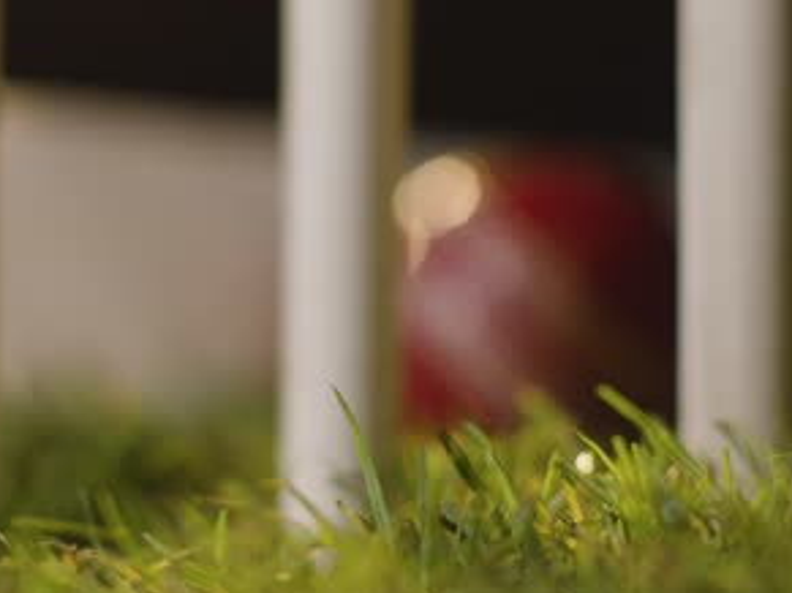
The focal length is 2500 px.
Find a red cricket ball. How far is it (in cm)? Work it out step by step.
Location: (534, 286)
Endpoints: (404, 295), (673, 278)
Size in the image = √((673 - 404)² + (295 - 278)²) = 270 px
Physical size ≈ 7.0 cm
Depth = focal length × physical size / size in the image = 2500 × 7.0 / 270 = 64.8 cm
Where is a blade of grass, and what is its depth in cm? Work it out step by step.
Location: (368, 474)
Endpoints: (338, 390), (393, 545)
Size in the image = √((393 - 338)² + (545 - 390)²) = 164 px
Physical size ≈ 3.0 cm
Depth = focal length × physical size / size in the image = 2500 × 3.0 / 164 = 45.7 cm
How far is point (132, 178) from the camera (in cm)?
82.5
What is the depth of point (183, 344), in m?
0.804
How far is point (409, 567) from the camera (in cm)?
44.1
